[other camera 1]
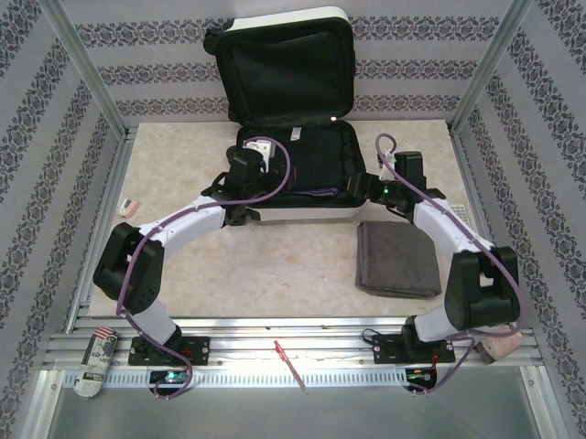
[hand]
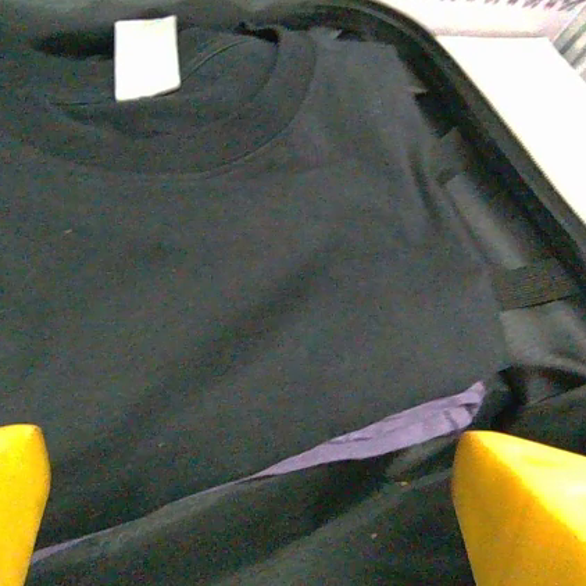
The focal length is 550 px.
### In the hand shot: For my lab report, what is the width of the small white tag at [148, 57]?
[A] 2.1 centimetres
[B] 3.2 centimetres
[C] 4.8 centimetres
B

